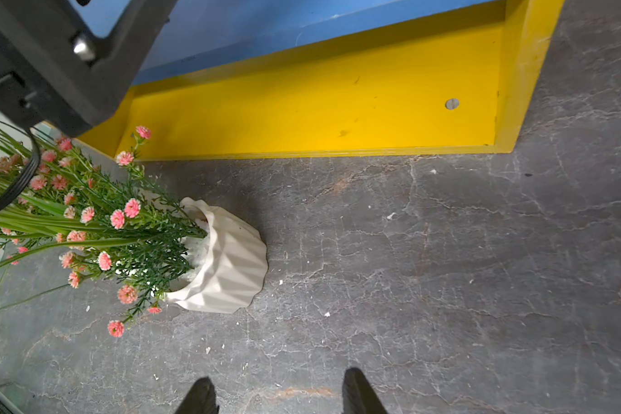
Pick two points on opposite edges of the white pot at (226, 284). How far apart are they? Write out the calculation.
Physical size ~ 8.3 cm
Edges: (211, 311), (227, 212)
Size in the image = sqrt((227 - 211)**2 + (311 - 212)**2) = 100 px
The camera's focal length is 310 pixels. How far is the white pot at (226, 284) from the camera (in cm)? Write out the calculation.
Distance = focal length * physical size / size in the image = 310 * 8.3 / 100 = 25.7 cm
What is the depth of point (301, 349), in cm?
26.6
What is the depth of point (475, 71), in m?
0.249
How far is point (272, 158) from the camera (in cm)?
34.0
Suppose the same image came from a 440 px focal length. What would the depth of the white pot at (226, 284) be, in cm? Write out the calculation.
Distance = focal length * physical size / size in the image = 440 * 8.3 / 100 = 36.5 cm
